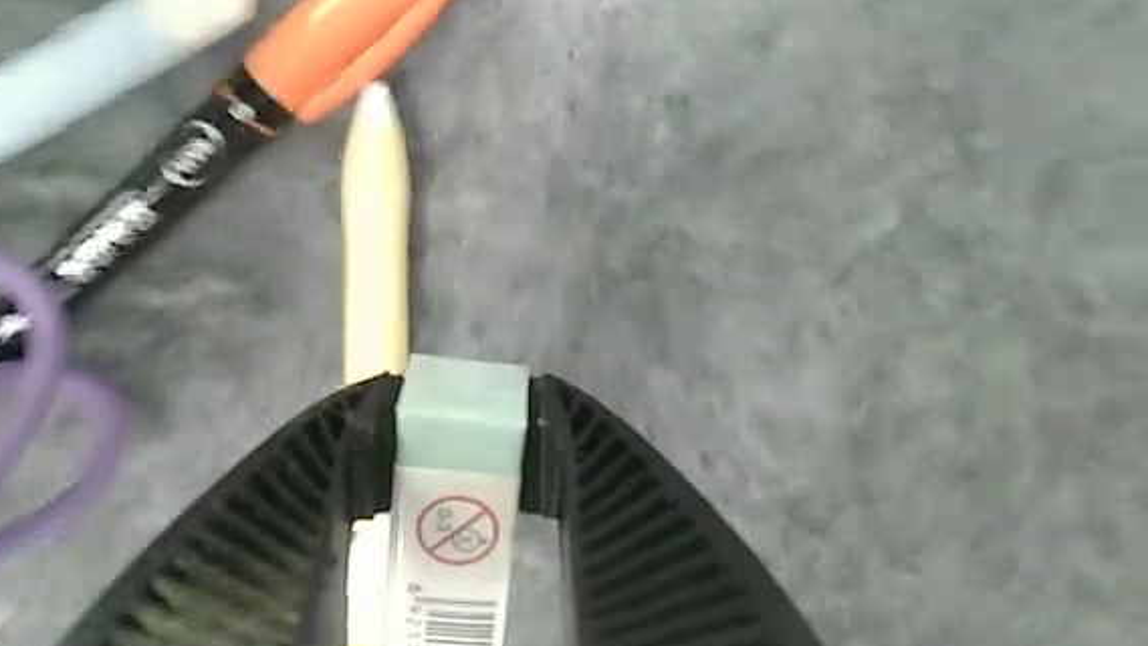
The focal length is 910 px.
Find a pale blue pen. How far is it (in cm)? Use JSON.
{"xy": [51, 97], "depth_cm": 14.3}
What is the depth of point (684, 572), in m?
0.093
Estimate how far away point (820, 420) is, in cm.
16.7
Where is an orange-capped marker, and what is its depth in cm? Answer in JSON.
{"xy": [216, 132], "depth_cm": 14.3}
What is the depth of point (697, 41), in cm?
15.1
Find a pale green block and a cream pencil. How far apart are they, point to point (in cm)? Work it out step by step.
Pale green block: at (458, 428), depth ≈ 11.9 cm
Cream pencil: at (378, 237), depth ≈ 15.0 cm
Gap in the image plane ≈ 3.0 cm
Depth gap = 15.0 − 11.9 = 3.1 cm
Distance = √(gap in the image plane² + depth gap²) = √(3.0² + 3.1²) = 4.3 cm
